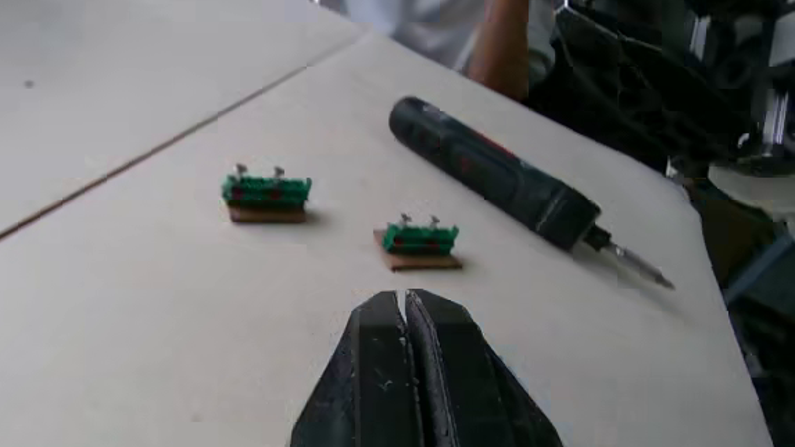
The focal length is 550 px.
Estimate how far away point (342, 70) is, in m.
0.494
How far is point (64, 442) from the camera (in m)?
0.177
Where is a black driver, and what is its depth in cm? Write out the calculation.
Position in the image: (497, 192)
Edge pixels: (390, 112), (669, 280)
Size in the image = √((669 - 390)² + (280 - 112)²) = 326 px
Actual size ≈ 23.2 cm
Depth = focal length · actual size / size in the image = 550 · 23.2 / 326 = 39.1 cm
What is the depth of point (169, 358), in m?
0.214
